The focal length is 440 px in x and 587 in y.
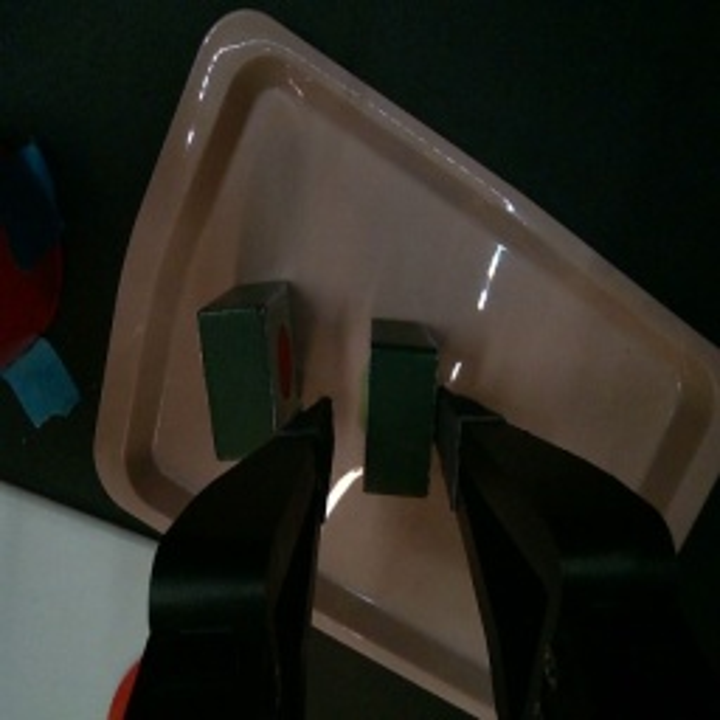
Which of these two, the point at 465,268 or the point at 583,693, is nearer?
the point at 583,693

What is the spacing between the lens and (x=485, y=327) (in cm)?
17.4

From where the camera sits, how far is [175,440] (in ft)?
0.608

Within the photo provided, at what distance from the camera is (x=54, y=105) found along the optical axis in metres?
0.165

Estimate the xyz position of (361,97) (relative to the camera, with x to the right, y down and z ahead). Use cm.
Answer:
(0.0, -6.5, 14.3)

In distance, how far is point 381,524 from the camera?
0.190 m

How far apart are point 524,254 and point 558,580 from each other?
10.9cm

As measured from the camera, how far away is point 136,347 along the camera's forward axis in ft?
0.535

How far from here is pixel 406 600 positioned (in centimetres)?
19.5

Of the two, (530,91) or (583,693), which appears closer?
(583,693)

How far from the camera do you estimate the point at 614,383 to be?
17.5 centimetres

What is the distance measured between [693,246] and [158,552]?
0.192m

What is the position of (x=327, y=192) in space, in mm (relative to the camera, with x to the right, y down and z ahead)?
(-13, -48, 168)

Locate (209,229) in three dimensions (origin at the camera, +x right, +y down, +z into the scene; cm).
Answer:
(-5.9, -3.8, 16.9)

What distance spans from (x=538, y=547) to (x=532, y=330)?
10.4 cm

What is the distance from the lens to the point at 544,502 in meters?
0.080

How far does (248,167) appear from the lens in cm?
16.7

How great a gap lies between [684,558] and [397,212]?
0.547ft

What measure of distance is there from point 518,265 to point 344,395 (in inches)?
3.05

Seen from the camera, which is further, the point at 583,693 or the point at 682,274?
the point at 682,274

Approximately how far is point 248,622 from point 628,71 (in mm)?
175
